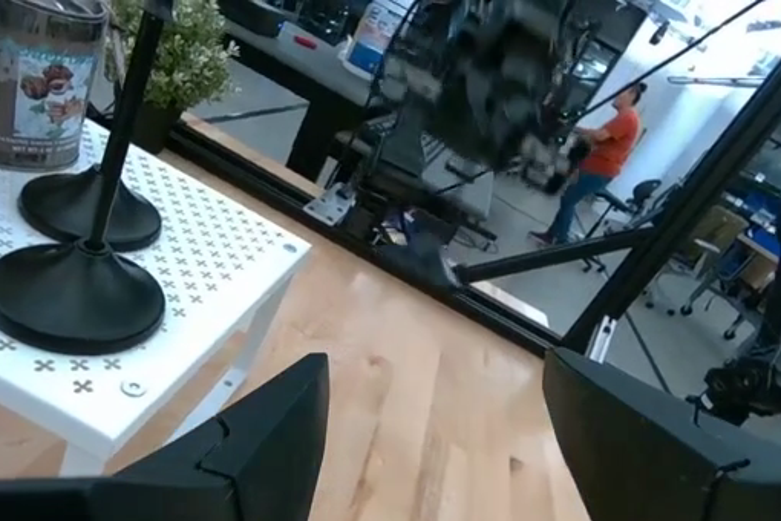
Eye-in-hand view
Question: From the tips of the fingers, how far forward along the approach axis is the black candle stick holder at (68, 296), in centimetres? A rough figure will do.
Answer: 8 cm forward.

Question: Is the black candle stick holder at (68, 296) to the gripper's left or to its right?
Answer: My answer: left.

